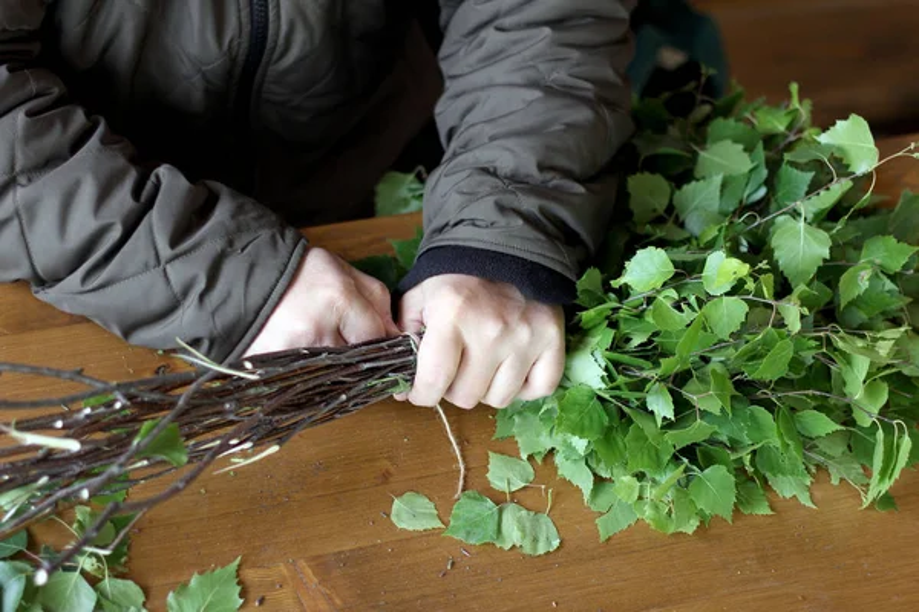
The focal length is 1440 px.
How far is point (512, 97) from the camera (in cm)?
88.7
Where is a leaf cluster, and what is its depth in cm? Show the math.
Position in the image: (486, 513)
Edges: (392, 508), (550, 519)
Apparent span = √((550 − 392)² + (519 − 508)²) = 158 px
Real span ≈ 8.8 cm
Depth = focal length × real span ÷ apparent span = 1440 × 8.8 ÷ 158 = 80.2 cm
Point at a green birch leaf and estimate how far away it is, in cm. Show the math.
Position in the image: (887, 461)
Edges: (864, 507), (899, 429)
Apparent span = √((899 − 864)² + (507 − 429)²) = 85 px
Real span ≈ 4.8 cm
Depth = focal length × real span ÷ apparent span = 1440 × 4.8 ÷ 85 = 81.3 cm
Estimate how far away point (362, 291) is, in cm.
84.0
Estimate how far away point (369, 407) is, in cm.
84.4
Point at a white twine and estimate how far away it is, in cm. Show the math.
Position in the image: (446, 426)
Edges: (411, 332), (461, 493)
Apparent span = √((461 − 411)² + (493 − 332)²) = 169 px
Real span ≈ 9.7 cm
Depth = focal length × real span ÷ apparent span = 1440 × 9.7 ÷ 169 = 82.7 cm
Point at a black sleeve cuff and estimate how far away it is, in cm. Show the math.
Position in the image: (493, 271)
Edges: (415, 260), (575, 286)
Apparent span = √((575 − 415)² + (286 − 260)²) = 162 px
Real span ≈ 9.3 cm
Depth = focal length × real span ÷ apparent span = 1440 × 9.3 ÷ 162 = 82.7 cm
